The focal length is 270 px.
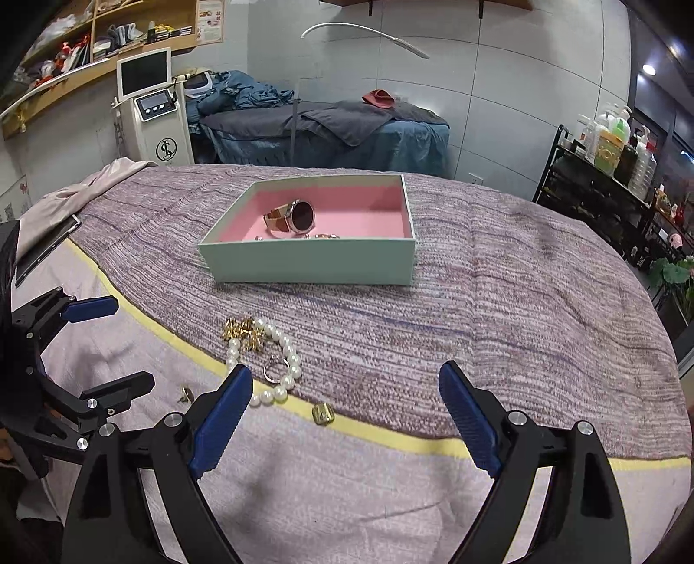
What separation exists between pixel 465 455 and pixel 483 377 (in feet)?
0.189

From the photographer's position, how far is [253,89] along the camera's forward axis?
1358 millimetres

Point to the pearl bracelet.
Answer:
(283, 347)

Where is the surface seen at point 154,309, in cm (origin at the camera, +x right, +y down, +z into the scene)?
(-20.4, 1.8, 22.9)

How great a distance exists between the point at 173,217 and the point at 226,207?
0.096 m

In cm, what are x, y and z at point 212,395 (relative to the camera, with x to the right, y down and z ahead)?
(-4.9, 3.8, 8.4)

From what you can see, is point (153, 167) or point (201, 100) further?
point (201, 100)

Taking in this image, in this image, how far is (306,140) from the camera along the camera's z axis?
820 mm

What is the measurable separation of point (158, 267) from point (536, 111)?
1.376m

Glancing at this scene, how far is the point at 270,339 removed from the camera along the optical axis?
20.1 centimetres

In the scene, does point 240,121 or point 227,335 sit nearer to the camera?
point 227,335

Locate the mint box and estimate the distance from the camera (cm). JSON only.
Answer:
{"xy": [312, 260], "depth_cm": 22.3}

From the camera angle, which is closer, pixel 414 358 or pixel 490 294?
pixel 414 358

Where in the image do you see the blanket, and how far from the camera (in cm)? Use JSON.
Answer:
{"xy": [499, 303], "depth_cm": 20.8}

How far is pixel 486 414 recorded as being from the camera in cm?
7.2

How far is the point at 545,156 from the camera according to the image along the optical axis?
0.812 metres

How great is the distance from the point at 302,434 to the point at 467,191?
408mm

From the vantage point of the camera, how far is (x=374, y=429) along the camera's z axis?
145 mm

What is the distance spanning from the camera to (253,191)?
323 millimetres

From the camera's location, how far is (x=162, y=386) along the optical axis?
0.163m
